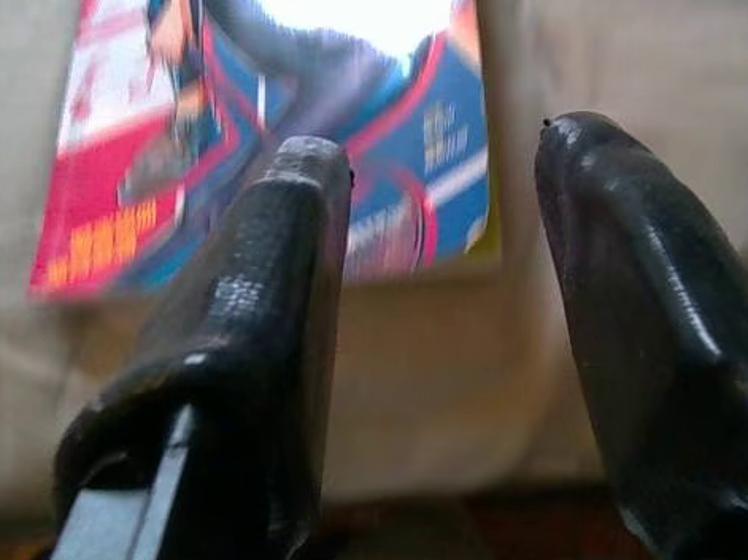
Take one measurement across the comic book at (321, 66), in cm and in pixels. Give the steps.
Real size ≈ 14.3 cm
Edges: (70, 66), (478, 66)
Size in pixels = 478 - 70 = 408 px
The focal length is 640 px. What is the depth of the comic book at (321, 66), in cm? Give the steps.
Distance from the camera = focal length × real size / size in pixels = 640 × 14.3 / 408 = 22.4 cm
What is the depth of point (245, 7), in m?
0.23
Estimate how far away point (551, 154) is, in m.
0.09
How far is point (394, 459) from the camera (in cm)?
20.1
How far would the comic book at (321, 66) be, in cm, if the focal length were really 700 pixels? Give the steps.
Distance from the camera = focal length × real size / size in pixels = 700 × 14.3 / 408 = 24.5 cm
